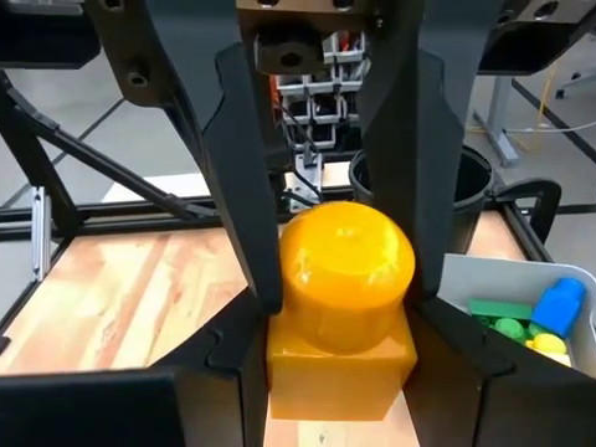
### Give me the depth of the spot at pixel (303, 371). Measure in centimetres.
8.2 cm

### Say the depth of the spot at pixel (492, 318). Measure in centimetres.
43.9 cm

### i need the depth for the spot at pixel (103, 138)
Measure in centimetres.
308.3 cm

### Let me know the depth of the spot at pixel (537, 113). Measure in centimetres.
269.9 cm

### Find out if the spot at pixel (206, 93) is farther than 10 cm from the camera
no

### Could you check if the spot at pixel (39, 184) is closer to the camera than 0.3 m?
no

